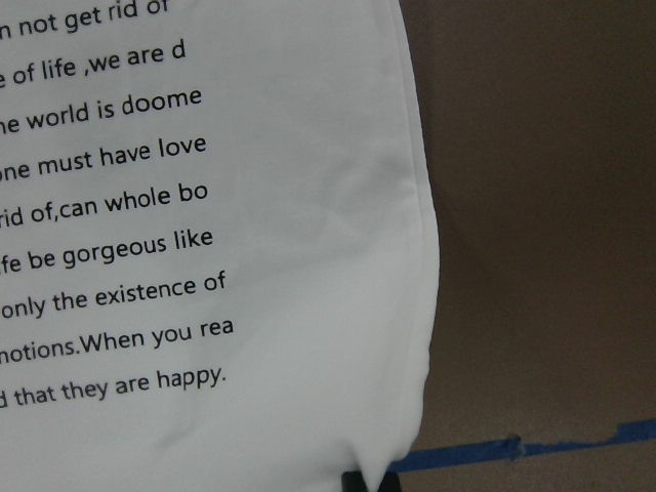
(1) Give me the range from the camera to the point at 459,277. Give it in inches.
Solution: Approx. 9.0 in
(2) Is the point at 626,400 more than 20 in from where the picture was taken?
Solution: No
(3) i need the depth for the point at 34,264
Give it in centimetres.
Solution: Approx. 21.9 cm
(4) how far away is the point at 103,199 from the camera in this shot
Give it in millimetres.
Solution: Approx. 217 mm
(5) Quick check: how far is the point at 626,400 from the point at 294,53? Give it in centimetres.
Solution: Approx. 22.9 cm
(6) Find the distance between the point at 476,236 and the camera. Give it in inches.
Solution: Approx. 9.0 in
